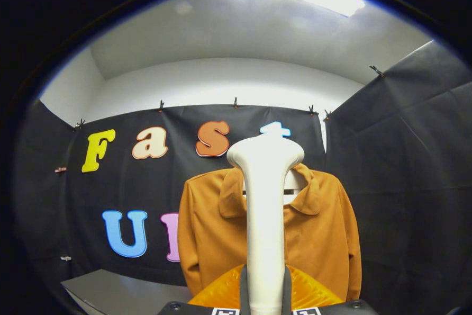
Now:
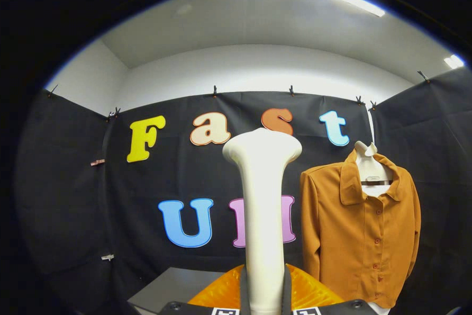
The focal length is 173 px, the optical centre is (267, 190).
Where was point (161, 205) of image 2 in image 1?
[104, 214]
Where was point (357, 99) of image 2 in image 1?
[310, 108]
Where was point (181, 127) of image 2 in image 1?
[127, 141]
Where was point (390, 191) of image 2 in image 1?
[295, 201]
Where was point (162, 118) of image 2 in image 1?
[113, 131]
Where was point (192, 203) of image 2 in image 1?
[129, 214]
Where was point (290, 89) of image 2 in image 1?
[234, 101]
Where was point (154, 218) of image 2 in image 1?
[99, 226]
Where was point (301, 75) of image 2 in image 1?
[253, 87]
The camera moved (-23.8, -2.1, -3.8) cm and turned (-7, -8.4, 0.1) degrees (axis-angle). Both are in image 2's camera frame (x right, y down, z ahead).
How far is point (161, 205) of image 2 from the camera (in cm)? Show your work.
In image 1: (104, 214)
Lens distortion: too large to triangulate
Depth ≈ 83.5 cm
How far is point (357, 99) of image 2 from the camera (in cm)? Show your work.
In image 1: (310, 108)
Lens distortion: too large to triangulate
Depth ≈ 109.5 cm
